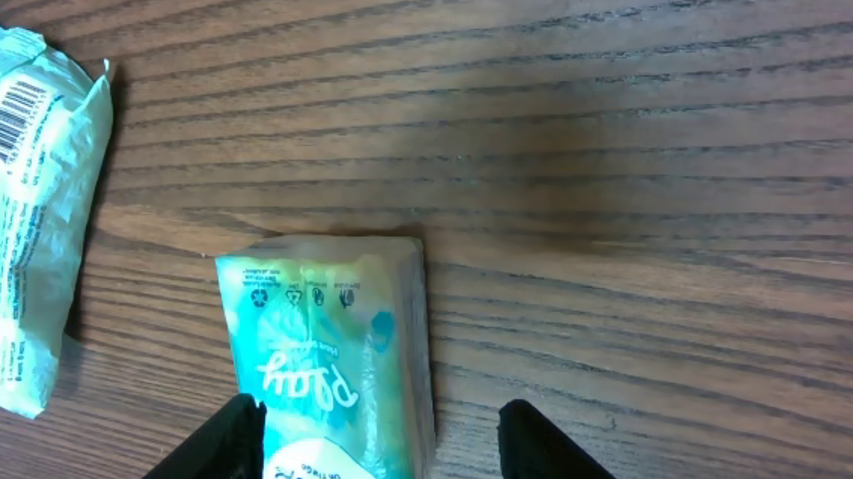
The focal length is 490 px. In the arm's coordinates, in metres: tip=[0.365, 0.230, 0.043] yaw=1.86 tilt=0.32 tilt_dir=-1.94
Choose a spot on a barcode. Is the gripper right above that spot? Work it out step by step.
Barcode: at (2, 134)
Spot straight below the gripper: (432, 340)
Offset right in the image ≈ -0.124 m
Offset up in the image ≈ 0.054 m
Image right, in the arm's axes = (cos(yaw), sin(yaw)) = (cos(1.86), sin(1.86)) = (-0.285, 0.958)
Image up, in the arm's axes = (-sin(yaw), cos(yaw)) = (-0.958, -0.285)
Move = offset right × image right + offset up × image up = -0.124 × (-0.285, 0.958) + 0.054 × (-0.958, -0.285) = (-0.016, -0.134) m
Target = tip + move = (0.365, 0.230) + (-0.016, -0.134) = (0.349, 0.096) m
Distance to move = √((-0.016)² + (-0.134)²) = 0.135 m
Lined up (within 0.02 m)? 0.135 ≥ 0.02, so no
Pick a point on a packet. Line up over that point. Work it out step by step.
Packet: at (12, 107)
Spot straight below the gripper: (432, 340)
Offset right in the image ≈ -0.122 m
Offset up in the image ≈ 0.060 m
Image right, in the arm's axes = (cos(yaw), sin(yaw)) = (cos(1.86), sin(1.86)) = (-0.285, 0.958)
Image up, in the arm's axes = (-sin(yaw), cos(yaw)) = (-0.958, -0.285)
Move = offset right × image right + offset up × image up = -0.122 × (-0.285, 0.958) + 0.060 × (-0.958, -0.285) = (-0.023, -0.134) m
Target = tip + move = (0.365, 0.230) + (-0.023, -0.134) = (0.342, 0.096) m
Distance to move = √((-0.023)² + (-0.134)²) = 0.136 m
Already lined up (within 0.02 m)? 0.136 ≥ 0.02, so no
